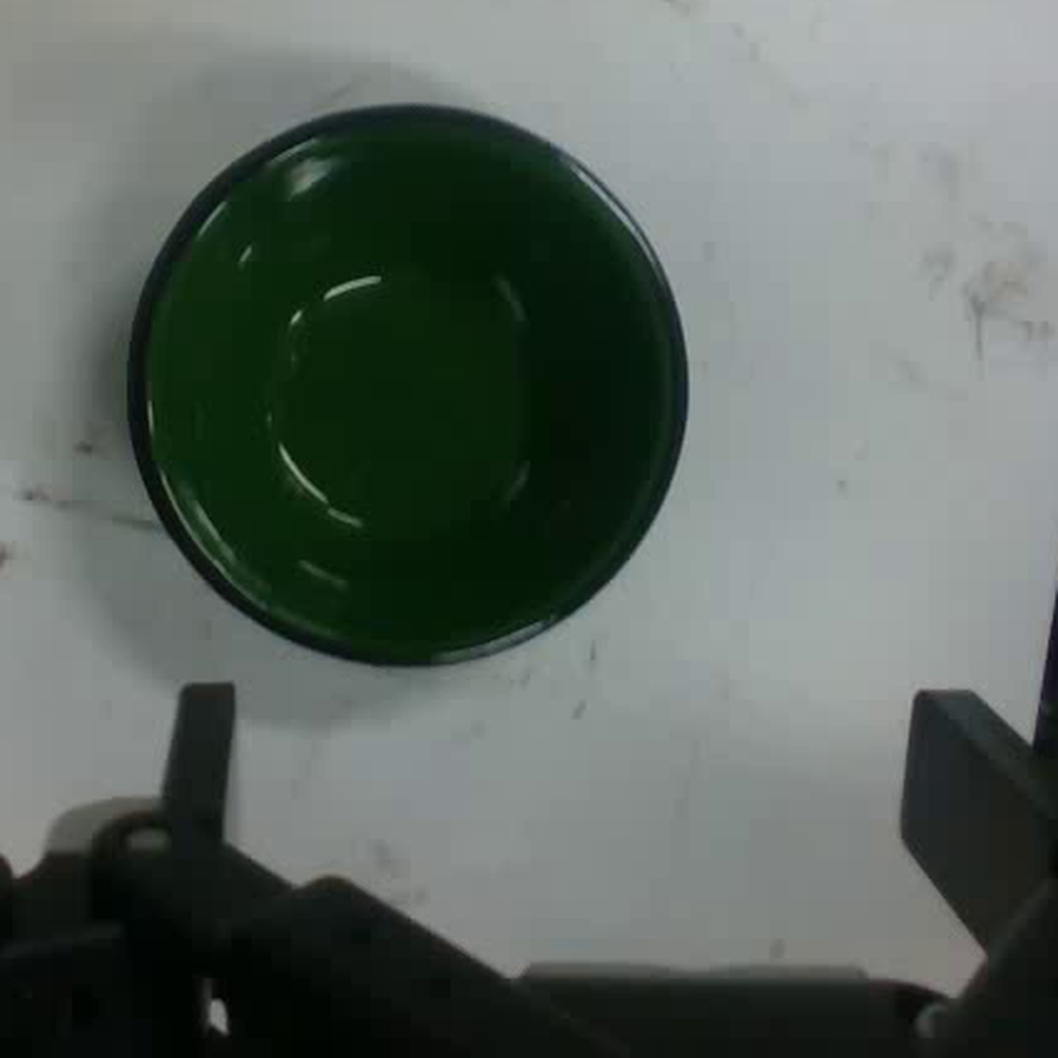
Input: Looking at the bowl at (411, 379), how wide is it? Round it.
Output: about 16 cm
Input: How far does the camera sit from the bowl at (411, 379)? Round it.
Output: about 47 cm
